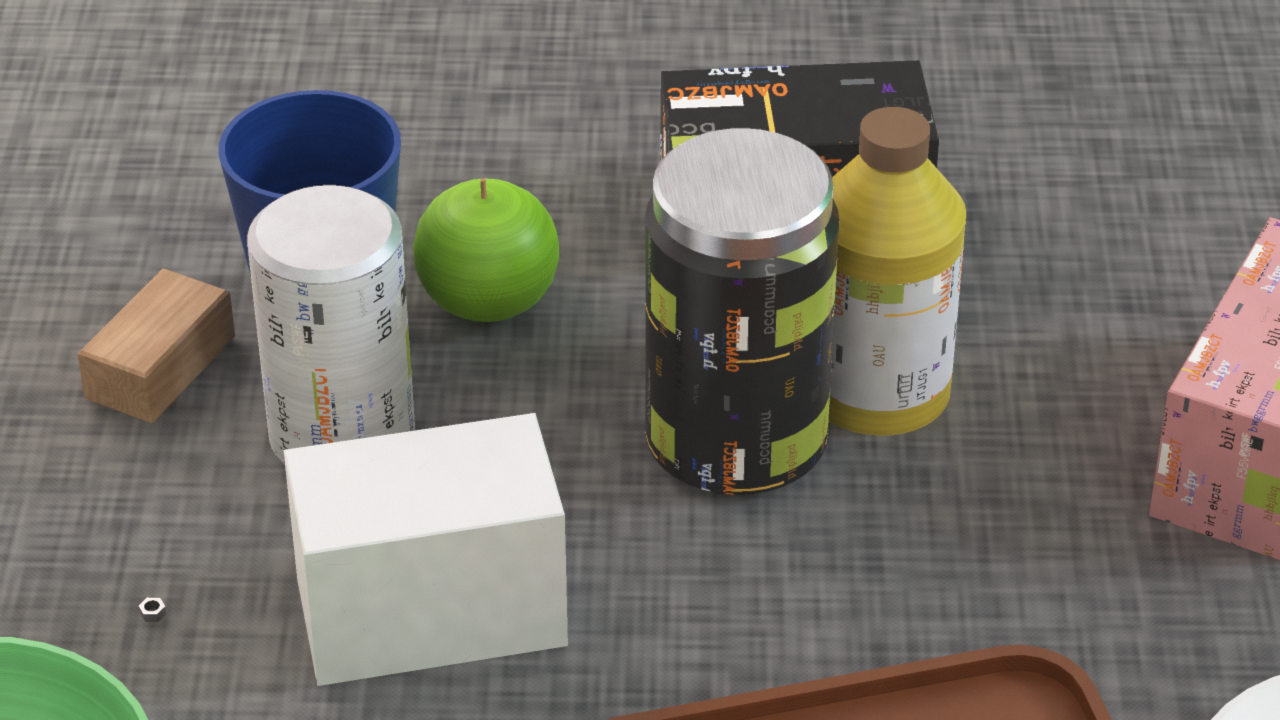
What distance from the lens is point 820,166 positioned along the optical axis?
128.2 centimetres

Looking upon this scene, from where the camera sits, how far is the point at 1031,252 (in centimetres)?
147.6

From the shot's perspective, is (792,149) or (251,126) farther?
(251,126)

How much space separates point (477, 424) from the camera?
126.6 centimetres

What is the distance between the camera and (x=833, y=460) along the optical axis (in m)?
1.364

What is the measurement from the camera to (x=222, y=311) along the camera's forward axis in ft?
4.620

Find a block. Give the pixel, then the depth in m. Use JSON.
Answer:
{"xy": [156, 345], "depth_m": 1.378}

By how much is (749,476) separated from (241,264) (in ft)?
0.967

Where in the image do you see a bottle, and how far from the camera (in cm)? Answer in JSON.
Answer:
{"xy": [894, 280], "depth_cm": 131.6}

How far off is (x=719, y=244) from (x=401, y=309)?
0.498 ft

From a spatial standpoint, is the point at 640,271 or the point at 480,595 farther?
the point at 640,271

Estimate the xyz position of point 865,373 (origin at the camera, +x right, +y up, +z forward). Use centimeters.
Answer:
(10.1, -0.6, 135.3)

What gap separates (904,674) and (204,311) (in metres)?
0.375

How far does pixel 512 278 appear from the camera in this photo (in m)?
1.399

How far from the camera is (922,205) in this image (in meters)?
1.309

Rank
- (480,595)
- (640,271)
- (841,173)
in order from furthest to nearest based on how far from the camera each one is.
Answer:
(640,271), (841,173), (480,595)

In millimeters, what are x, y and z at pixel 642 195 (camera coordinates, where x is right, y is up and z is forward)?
(1, 82, 1510)

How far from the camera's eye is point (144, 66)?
62.75 inches

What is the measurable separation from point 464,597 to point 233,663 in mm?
106
